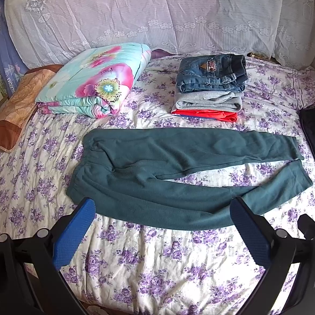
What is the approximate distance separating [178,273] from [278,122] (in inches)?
24.13

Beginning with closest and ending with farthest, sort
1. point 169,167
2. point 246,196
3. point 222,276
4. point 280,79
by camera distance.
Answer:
point 222,276 < point 246,196 < point 169,167 < point 280,79

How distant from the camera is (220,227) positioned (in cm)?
33.7

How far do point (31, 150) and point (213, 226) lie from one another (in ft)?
2.205

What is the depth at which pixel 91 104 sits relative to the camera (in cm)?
53.2

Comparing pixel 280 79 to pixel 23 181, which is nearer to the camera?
pixel 23 181

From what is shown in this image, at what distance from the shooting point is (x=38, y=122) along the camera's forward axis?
1.913 feet

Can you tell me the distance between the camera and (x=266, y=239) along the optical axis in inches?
2.35

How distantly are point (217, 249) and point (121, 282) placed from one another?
0.763 ft

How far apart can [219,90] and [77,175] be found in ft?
1.655

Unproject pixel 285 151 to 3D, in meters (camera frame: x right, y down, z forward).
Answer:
(0.421, -0.016, 0.421)

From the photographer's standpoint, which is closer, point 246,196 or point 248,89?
point 246,196

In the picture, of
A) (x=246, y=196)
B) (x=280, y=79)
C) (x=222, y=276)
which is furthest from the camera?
(x=280, y=79)

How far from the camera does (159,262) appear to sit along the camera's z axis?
0.309 m

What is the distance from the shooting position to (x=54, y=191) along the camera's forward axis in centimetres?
41.8

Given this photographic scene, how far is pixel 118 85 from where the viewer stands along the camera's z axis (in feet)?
1.734

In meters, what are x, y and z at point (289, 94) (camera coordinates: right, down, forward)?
(0.595, -0.282, 0.519)

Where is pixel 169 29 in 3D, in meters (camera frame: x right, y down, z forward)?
(0.053, -0.605, 0.597)

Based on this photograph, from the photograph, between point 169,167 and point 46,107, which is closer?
point 169,167

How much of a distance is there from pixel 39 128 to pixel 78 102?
225 mm

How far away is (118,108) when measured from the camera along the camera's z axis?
0.545 meters

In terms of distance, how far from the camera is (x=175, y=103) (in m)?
0.513

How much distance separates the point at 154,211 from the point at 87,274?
24.1cm
